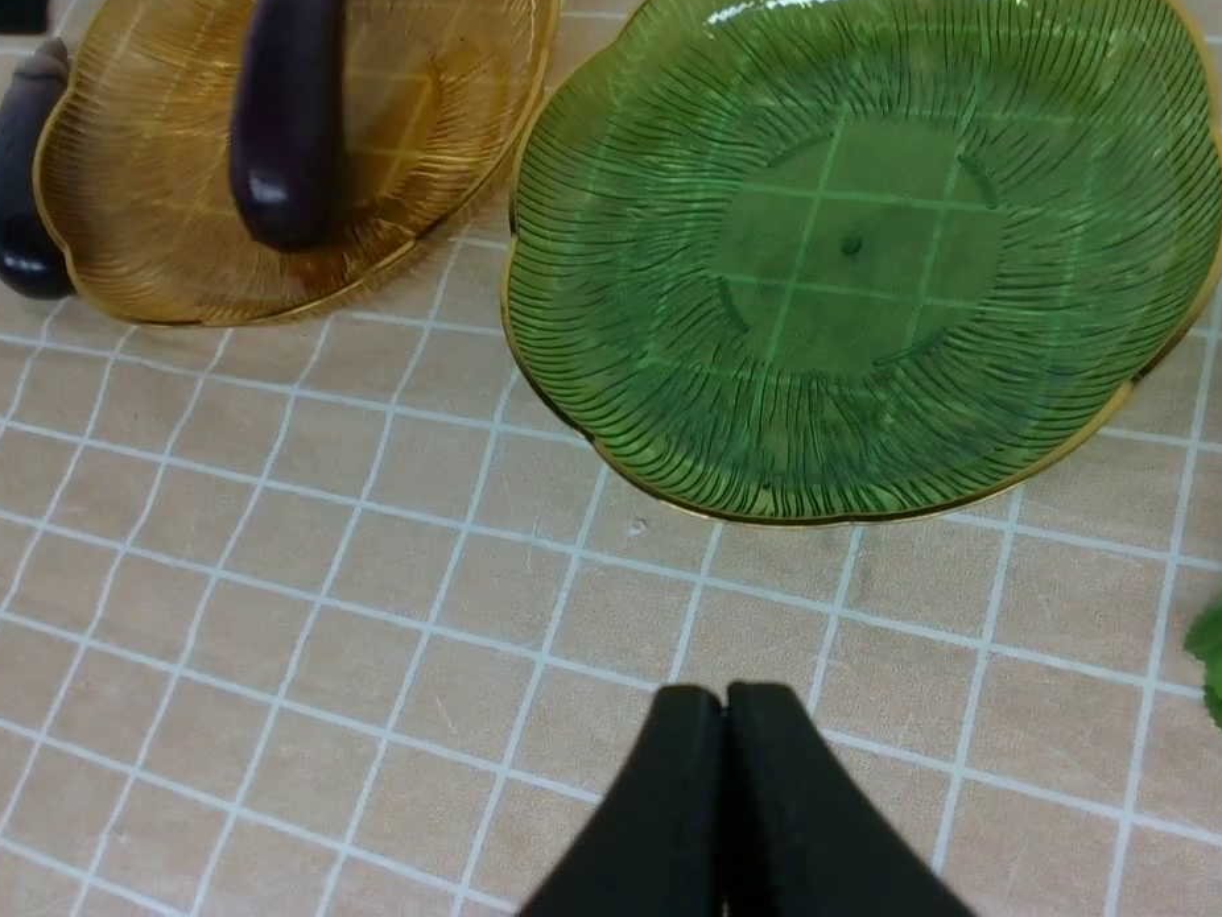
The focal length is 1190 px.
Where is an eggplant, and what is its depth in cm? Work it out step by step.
Location: (285, 116)
Opposite edges: (234, 108), (342, 109)
Size in the image = √((342 - 234)² + (109 - 108)²) = 108 px
Actual size ≈ 4.1 cm
Depth = focal length × actual size / size in the image = 1190 × 4.1 / 108 = 45.2 cm
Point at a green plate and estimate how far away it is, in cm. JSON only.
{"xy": [872, 199], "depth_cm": 43.4}
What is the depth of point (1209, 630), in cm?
33.3
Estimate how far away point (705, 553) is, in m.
0.404
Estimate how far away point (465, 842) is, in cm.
39.1
